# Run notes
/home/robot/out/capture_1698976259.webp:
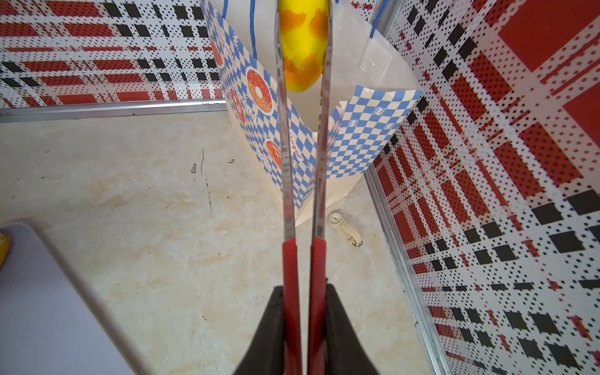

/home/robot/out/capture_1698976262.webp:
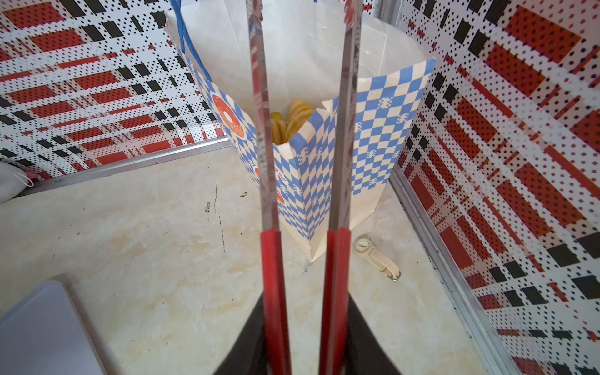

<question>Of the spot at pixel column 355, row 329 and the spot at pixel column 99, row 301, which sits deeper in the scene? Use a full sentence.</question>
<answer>Given the spot at pixel column 355, row 329 and the spot at pixel column 99, row 301, the farther one from the lens is the spot at pixel column 99, row 301.</answer>
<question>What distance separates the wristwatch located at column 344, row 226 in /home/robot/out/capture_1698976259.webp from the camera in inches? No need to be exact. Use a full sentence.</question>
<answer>From where the picture was taken, the wristwatch located at column 344, row 226 in /home/robot/out/capture_1698976259.webp is about 16 inches away.</answer>
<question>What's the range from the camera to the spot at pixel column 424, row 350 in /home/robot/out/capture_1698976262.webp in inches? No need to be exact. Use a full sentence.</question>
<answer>The spot at pixel column 424, row 350 in /home/robot/out/capture_1698976262.webp appears at a camera distance of 11 inches.</answer>
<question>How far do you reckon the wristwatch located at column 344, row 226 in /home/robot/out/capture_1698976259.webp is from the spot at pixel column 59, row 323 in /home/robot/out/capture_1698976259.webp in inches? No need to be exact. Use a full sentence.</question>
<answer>Measured in 3D, the distance from the wristwatch located at column 344, row 226 in /home/robot/out/capture_1698976259.webp to the spot at pixel column 59, row 323 in /home/robot/out/capture_1698976259.webp is 18 inches.</answer>
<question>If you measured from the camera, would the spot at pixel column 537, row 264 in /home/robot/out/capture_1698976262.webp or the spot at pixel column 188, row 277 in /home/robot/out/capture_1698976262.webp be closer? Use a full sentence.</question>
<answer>Comparing how far the spot at pixel column 537, row 264 in /home/robot/out/capture_1698976262.webp and the spot at pixel column 188, row 277 in /home/robot/out/capture_1698976262.webp are from the camera, the nearer is the spot at pixel column 537, row 264 in /home/robot/out/capture_1698976262.webp.</answer>
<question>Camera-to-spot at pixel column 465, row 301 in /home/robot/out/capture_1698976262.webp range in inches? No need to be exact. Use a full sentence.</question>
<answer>The range from the camera to the spot at pixel column 465, row 301 in /home/robot/out/capture_1698976262.webp is 14 inches.</answer>
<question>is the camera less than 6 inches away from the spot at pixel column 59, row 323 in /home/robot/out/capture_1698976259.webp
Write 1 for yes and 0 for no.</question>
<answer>0</answer>
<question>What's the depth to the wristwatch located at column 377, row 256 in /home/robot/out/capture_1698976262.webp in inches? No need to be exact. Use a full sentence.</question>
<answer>The depth of the wristwatch located at column 377, row 256 in /home/robot/out/capture_1698976262.webp is 13 inches.</answer>
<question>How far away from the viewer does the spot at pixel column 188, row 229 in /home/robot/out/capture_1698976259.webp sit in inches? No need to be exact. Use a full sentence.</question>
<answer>Measured from the camera, the spot at pixel column 188, row 229 in /home/robot/out/capture_1698976259.webp is 15 inches away.</answer>
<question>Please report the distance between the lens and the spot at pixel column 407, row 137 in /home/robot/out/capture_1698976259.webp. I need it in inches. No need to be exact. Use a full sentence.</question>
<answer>Looking through the camera, the spot at pixel column 407, row 137 in /home/robot/out/capture_1698976259.webp is about 17 inches away.</answer>
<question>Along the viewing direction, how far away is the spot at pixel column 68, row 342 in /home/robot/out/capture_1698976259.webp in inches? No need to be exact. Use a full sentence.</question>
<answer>From the lens, the spot at pixel column 68, row 342 in /home/robot/out/capture_1698976259.webp is about 12 inches away.</answer>
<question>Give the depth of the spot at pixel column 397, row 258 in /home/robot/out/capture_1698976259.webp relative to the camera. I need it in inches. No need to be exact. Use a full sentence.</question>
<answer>Relative to the camera, the spot at pixel column 397, row 258 in /home/robot/out/capture_1698976259.webp sits at a depth of 18 inches.</answer>
